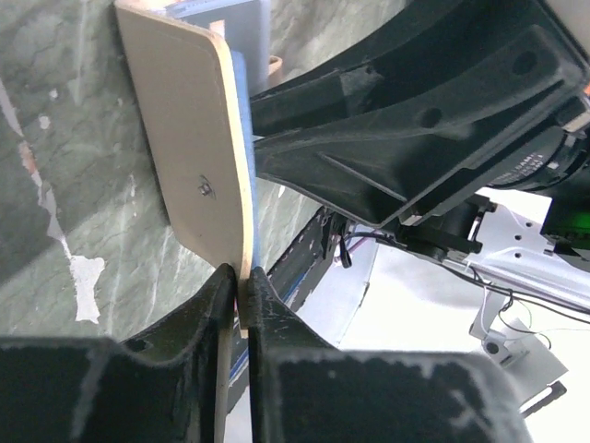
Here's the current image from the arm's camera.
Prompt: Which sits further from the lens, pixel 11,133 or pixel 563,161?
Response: Pixel 563,161.

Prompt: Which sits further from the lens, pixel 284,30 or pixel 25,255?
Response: Pixel 284,30.

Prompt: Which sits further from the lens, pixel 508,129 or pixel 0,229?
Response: Pixel 508,129.

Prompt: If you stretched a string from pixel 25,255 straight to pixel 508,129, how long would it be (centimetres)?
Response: 17.6 cm.

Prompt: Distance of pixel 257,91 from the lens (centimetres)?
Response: 21.8 cm.

